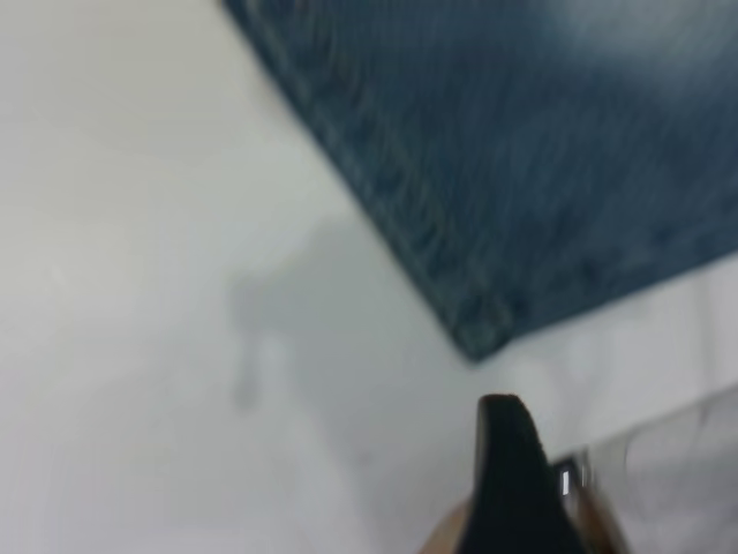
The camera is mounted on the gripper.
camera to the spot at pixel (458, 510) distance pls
26.0 cm.
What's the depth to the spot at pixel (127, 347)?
26.1 cm.
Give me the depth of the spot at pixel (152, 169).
24.8 cm.
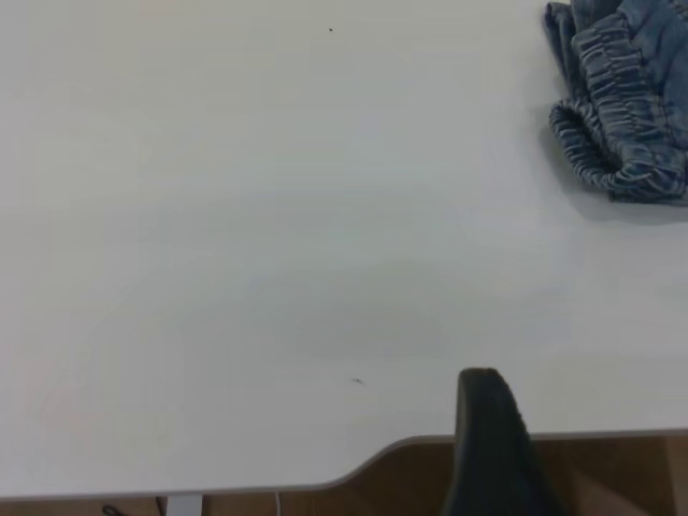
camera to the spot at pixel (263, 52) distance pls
53.7 cm.
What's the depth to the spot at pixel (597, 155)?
44.2 cm.
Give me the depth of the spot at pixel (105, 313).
41.5 cm.
